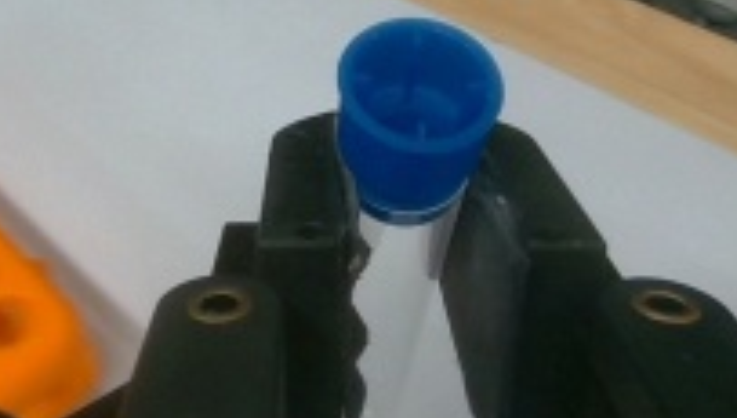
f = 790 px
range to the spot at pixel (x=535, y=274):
7.6 cm
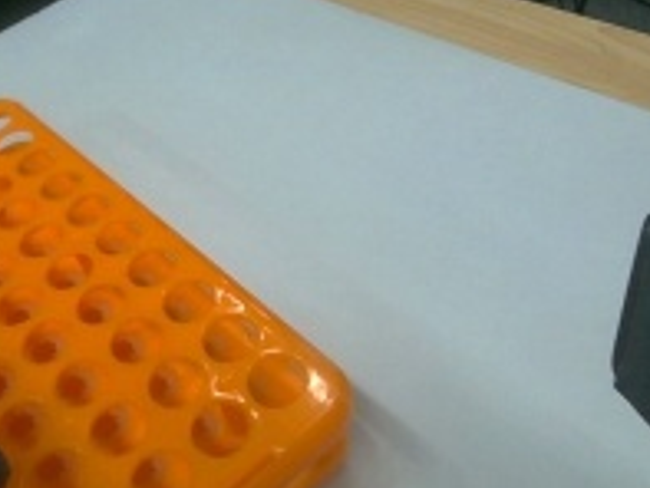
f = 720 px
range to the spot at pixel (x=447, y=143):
36.9 cm
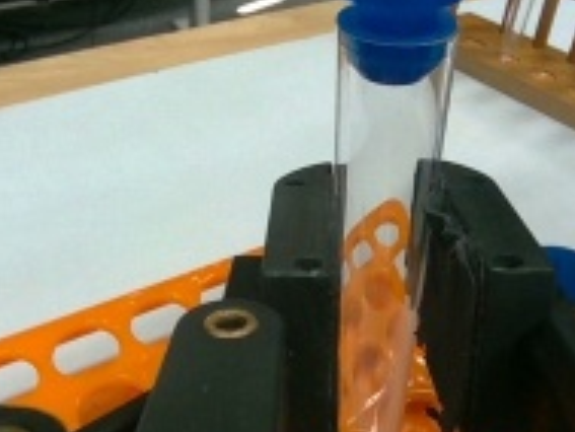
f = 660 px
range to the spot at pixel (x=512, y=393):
7.8 cm
